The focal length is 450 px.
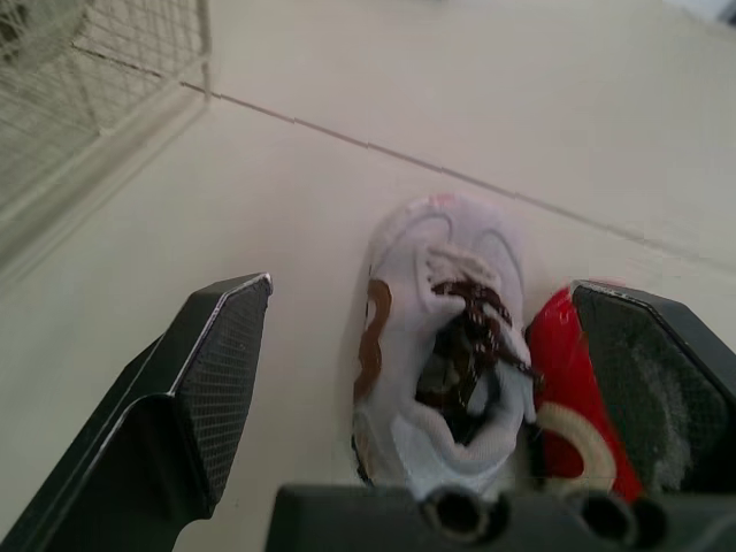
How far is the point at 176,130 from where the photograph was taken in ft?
0.86

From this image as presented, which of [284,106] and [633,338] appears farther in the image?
[284,106]

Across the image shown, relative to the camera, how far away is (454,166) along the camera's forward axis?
0.29 metres

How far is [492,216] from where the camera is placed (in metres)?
0.23

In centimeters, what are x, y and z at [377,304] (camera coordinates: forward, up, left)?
(17.9, -1.2, -0.4)

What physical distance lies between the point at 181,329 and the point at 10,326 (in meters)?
0.17

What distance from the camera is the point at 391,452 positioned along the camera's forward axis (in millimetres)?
147

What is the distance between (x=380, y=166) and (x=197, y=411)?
0.759ft

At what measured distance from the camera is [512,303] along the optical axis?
202mm

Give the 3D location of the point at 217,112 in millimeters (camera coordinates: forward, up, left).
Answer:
(277, 101, 94)

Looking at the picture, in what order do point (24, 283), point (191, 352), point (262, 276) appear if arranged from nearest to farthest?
point (191, 352), point (262, 276), point (24, 283)

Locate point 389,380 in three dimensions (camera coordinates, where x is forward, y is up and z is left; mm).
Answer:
(155, -37, -7)

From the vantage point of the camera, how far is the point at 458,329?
0.570 ft

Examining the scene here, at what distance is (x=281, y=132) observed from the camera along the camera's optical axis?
0.909 ft

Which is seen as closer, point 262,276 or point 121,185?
point 262,276

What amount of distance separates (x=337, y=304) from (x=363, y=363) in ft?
0.19

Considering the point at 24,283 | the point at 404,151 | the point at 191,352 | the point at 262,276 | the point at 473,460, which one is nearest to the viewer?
the point at 191,352

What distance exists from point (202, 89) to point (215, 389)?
26.6cm

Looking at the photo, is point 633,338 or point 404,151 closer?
point 633,338

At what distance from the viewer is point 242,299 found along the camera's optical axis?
0.279 ft

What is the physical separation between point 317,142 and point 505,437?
0.20m

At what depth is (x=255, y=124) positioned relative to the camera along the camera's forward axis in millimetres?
277

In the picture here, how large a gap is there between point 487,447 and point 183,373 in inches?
4.51
